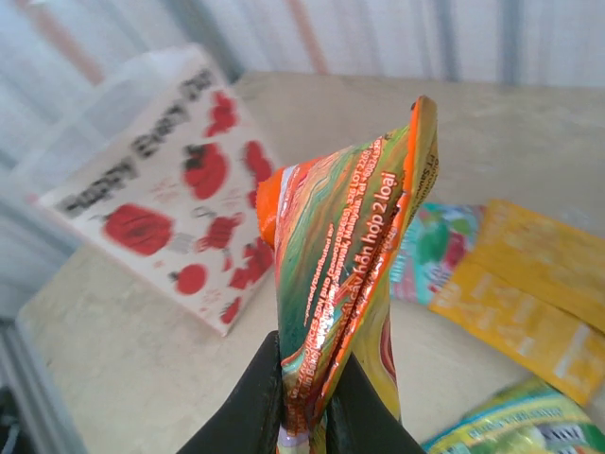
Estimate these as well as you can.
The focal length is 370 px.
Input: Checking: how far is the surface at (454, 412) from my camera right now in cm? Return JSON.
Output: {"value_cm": 31.9}
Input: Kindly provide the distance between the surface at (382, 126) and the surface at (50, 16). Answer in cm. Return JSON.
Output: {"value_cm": 61.4}
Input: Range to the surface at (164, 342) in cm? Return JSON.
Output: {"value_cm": 50.1}
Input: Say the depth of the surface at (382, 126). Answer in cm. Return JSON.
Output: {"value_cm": 57.6}
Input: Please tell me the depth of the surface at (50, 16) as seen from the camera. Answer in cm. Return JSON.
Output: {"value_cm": 65.5}
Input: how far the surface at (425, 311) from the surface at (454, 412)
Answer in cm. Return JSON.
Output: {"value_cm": 9.6}
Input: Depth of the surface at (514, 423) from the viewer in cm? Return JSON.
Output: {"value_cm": 27.9}
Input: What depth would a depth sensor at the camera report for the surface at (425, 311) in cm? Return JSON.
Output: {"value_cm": 38.0}
